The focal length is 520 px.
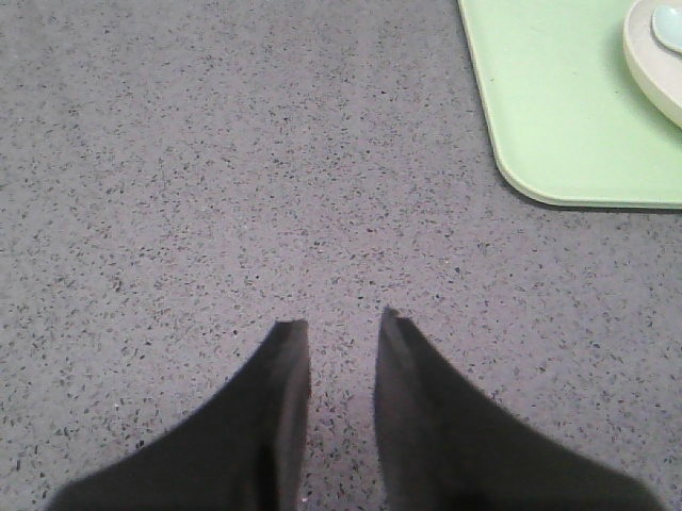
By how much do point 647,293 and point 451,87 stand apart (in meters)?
0.182

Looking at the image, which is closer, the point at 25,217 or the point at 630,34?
the point at 25,217

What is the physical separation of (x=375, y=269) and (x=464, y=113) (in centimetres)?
14.2

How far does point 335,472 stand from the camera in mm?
223

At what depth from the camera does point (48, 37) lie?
370 mm

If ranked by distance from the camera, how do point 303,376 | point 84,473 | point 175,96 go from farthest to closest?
point 175,96 > point 84,473 > point 303,376

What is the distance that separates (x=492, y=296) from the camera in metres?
0.277

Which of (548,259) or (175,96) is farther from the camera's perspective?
(175,96)

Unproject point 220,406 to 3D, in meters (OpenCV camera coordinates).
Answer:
(-0.019, 0.027, 0.081)

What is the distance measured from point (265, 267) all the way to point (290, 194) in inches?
2.02

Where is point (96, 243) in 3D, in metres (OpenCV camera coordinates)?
(-0.130, 0.006, 0.278)

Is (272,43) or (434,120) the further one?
(272,43)

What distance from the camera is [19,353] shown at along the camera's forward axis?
0.242 metres

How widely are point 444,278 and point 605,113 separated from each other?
18.5cm

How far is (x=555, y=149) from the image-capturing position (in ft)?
1.117

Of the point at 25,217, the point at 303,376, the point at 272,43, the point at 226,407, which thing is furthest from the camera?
the point at 272,43

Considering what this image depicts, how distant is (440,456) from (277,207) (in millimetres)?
240

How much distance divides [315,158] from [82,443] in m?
0.193

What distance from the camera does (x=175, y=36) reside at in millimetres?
380

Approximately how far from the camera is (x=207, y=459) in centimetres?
6.6

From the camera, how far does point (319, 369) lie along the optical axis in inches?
9.73

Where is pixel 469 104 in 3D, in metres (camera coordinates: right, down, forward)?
(0.088, -0.088, 0.361)

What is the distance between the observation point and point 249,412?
78 mm
